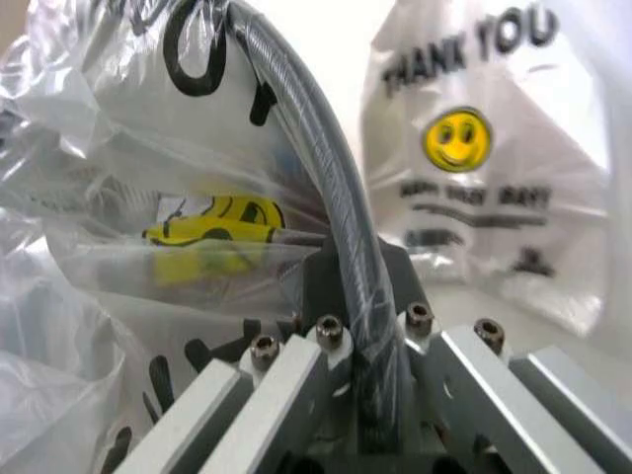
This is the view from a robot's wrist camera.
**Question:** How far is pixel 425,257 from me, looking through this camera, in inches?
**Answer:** It's roughly 20.6 in from the lens.

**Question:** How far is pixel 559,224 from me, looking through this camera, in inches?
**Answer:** It's roughly 13.6 in from the lens.

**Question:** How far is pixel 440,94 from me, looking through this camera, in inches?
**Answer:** It's roughly 17.3 in from the lens.

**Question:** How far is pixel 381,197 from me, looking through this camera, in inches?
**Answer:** It's roughly 21.0 in from the lens.

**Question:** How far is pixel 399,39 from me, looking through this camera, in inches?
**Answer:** It's roughly 17.0 in from the lens.

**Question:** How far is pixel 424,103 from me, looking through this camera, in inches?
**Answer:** It's roughly 18.1 in from the lens.

